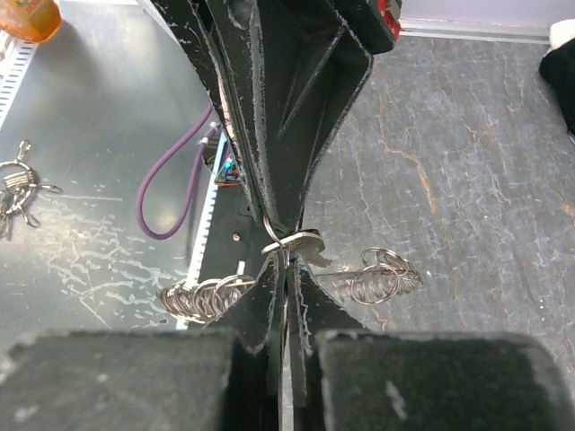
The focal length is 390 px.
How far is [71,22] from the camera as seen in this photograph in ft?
2.106

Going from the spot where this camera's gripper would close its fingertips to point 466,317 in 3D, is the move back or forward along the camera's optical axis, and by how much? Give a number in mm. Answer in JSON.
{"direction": "forward", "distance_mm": 295}

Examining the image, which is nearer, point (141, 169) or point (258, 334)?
point (258, 334)

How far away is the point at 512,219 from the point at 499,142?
11.1cm

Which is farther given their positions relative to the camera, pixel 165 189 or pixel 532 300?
pixel 165 189

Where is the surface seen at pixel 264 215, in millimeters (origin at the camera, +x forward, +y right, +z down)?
(150, -9, 0)

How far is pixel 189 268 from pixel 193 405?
0.471 m

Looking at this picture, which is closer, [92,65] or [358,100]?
[358,100]

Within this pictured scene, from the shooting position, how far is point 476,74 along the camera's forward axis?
1.835ft

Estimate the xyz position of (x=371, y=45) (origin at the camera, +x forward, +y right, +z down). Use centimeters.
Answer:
(15.4, 3.3, -6.8)

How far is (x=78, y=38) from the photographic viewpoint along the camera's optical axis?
2.066 feet

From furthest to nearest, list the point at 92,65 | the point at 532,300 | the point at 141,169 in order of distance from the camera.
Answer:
the point at 92,65, the point at 141,169, the point at 532,300

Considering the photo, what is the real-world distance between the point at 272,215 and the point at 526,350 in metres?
0.117

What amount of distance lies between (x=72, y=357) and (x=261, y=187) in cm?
11.3

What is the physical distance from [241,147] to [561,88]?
0.544m

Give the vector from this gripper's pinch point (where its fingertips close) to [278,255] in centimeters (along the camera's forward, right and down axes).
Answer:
(-0.9, -0.4, -0.3)

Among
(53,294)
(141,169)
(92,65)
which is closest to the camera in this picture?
(53,294)

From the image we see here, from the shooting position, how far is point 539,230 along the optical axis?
0.474m

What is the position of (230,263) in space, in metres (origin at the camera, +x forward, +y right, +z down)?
(0.482, -0.070, 0.059)

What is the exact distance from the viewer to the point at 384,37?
149mm

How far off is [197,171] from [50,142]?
22.7 cm

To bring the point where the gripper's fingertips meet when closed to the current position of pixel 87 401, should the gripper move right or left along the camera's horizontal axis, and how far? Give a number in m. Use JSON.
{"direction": "left", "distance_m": 0.016}

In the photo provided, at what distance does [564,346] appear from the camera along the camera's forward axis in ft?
1.400

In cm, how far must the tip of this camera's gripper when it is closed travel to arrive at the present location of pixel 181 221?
38.1

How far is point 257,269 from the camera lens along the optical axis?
47.7cm

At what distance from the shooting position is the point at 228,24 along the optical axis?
123 mm

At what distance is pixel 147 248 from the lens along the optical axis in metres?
0.498
